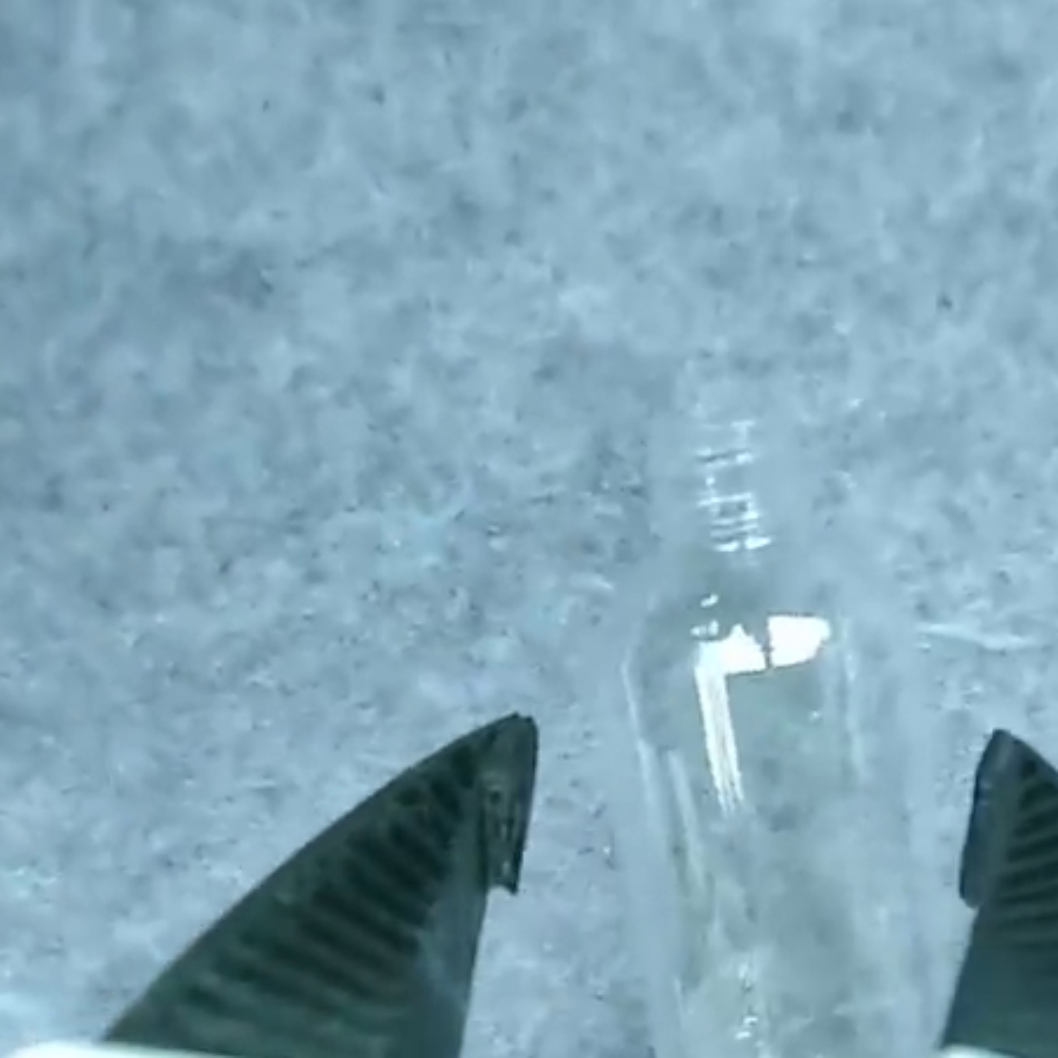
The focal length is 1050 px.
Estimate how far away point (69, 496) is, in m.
0.143
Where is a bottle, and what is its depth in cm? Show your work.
Location: (763, 826)
Opposite edges: (619, 750), (907, 733)
Apparent size = √((907 - 619)² + (750 - 733)²) = 289 px
Physical size ≈ 4.2 cm
Depth = focal length · physical size / apparent size = 1050 · 4.2 / 289 = 15.3 cm
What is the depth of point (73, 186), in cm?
13.4
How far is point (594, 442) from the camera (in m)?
0.143
